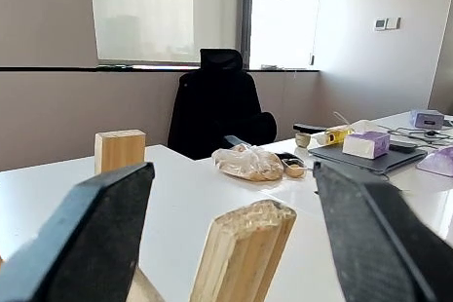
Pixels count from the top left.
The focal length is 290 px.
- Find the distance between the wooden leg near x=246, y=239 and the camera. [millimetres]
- 114 millimetres
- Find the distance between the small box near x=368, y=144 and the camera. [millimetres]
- 858 millimetres
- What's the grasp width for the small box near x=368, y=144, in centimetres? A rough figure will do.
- 8 centimetres
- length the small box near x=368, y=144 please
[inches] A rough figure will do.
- 5 inches
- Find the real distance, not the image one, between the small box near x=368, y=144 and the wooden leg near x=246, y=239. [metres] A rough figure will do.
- 0.83 metres
